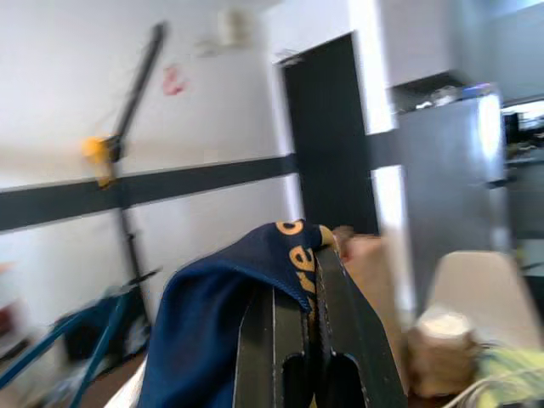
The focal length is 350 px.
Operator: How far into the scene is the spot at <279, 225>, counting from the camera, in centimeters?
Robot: 10.1 cm
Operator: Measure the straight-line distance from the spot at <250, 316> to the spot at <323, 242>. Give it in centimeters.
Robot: 3.3 cm
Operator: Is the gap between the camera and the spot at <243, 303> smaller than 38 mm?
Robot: nope
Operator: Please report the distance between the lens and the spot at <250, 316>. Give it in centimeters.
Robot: 7.4 cm
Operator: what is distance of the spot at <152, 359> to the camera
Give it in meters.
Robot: 0.089 m
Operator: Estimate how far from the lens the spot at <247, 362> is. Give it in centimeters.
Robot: 6.5 cm
